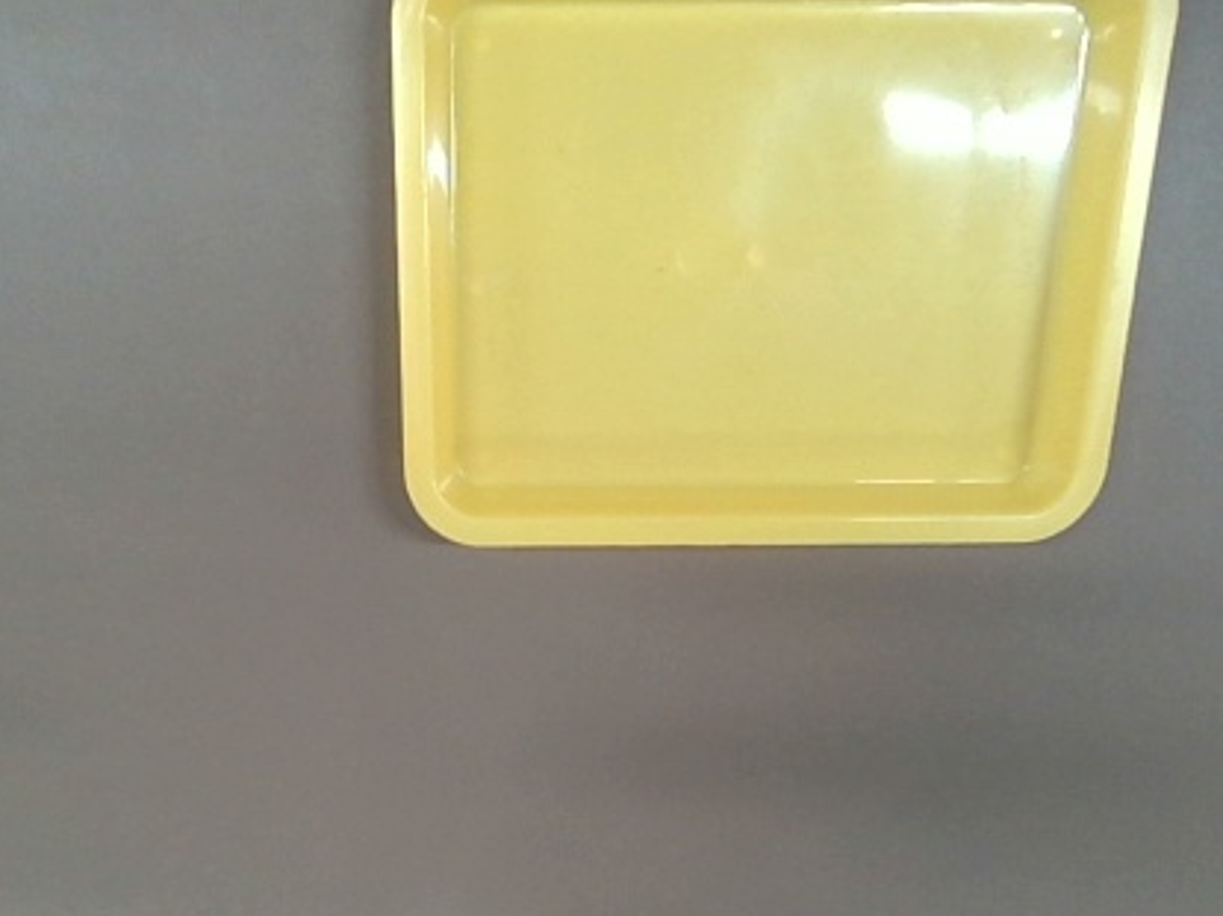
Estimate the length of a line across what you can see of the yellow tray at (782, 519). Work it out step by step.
Real size ≈ 33.6 cm
Edges: (398, 239), (1140, 231)
Size in the image = sqrt((1140 - 398)^2 + (239 - 231)^2) = 742 px
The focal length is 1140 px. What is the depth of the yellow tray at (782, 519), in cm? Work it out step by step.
Distance from the camera = focal length * real size / size in the image = 1140 * 33.6 / 742 = 51.6 cm
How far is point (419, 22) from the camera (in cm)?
48.1
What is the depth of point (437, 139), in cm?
50.8
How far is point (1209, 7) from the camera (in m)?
0.504
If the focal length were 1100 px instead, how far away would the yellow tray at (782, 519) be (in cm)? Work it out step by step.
Distance from the camera = focal length * real size / size in the image = 1100 * 33.6 / 742 = 49.8 cm
